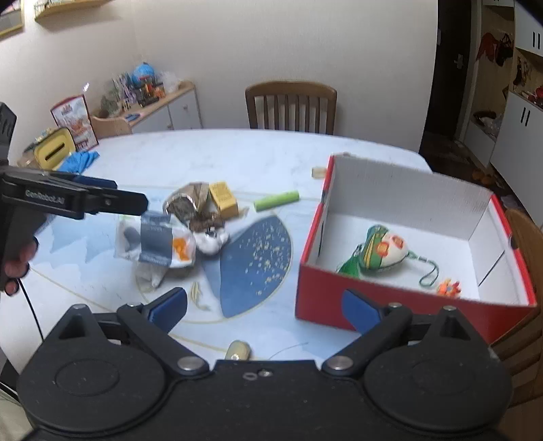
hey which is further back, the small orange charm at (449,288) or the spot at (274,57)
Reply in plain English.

The spot at (274,57) sits farther back.

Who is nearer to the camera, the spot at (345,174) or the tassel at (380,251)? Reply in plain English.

The tassel at (380,251) is closer.

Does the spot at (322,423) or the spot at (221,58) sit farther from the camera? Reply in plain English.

The spot at (221,58) is farther.

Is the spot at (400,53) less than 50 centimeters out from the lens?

no

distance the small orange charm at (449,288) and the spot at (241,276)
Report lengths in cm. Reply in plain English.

About 29.6 centimeters apart.

